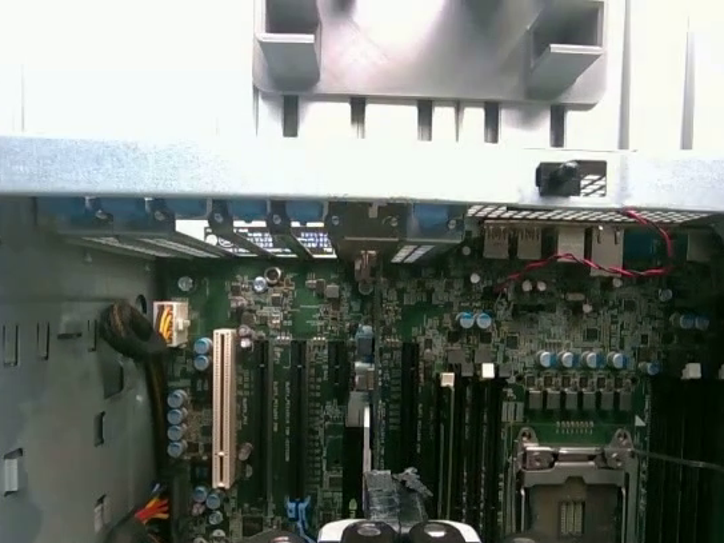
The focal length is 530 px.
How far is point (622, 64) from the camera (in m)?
0.31
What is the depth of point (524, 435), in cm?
29.8
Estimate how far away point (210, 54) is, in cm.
30.4
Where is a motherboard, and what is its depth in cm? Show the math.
Pixel: (483, 374)
Edge pixels: (169, 389), (649, 396)
Size in pixels = sqrt((649 - 169)^2 + (396 - 389)^2) = 480 px
True size ≈ 27.3 cm
Depth = focal length * true size / size in pixels = 530 * 27.3 / 480 = 30.1 cm
